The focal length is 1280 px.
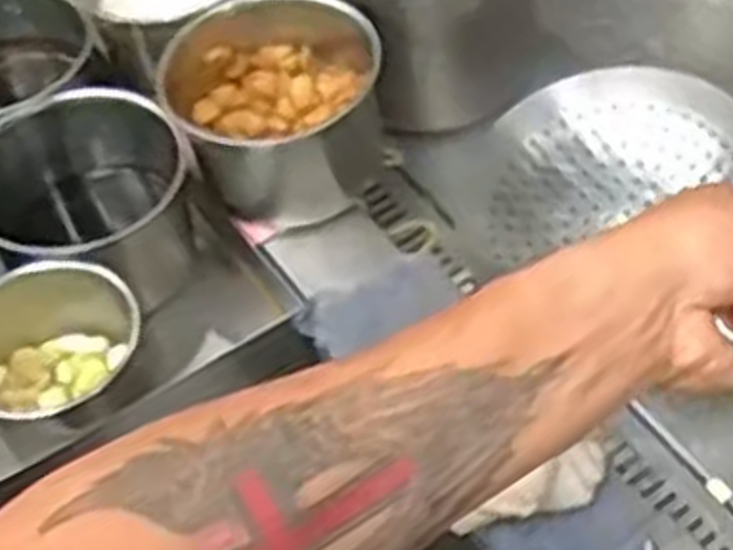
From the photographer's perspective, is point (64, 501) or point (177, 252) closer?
point (64, 501)

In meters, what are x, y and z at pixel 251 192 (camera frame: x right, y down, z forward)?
(-0.082, -0.059, 0.926)

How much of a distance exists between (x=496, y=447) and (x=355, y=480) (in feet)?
0.173

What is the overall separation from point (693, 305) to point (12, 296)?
0.557m

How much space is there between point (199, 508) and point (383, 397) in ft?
0.228

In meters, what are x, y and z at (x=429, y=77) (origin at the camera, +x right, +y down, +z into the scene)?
(0.055, -0.172, 1.115)

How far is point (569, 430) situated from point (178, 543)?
142mm

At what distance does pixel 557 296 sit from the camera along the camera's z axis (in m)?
0.447

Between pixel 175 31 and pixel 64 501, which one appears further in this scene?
pixel 175 31

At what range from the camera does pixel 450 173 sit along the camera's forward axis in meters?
1.016

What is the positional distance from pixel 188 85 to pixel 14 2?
21.4cm

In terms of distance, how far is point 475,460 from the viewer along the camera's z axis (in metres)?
0.438

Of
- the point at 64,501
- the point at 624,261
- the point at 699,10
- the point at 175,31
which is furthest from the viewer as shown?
the point at 699,10

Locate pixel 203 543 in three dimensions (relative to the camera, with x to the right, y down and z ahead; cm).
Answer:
(-5.0, 8.3, 40.2)

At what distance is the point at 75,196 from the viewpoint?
103.2 centimetres

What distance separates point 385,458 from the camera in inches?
16.70

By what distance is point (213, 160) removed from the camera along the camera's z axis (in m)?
0.915

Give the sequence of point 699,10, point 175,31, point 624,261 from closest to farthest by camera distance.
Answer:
point 624,261 → point 175,31 → point 699,10

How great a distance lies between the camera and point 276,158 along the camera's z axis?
2.964 ft

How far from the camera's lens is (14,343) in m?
0.902

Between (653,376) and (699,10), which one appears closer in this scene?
(653,376)

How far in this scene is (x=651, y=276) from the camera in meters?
0.450

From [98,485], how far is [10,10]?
31.11 inches
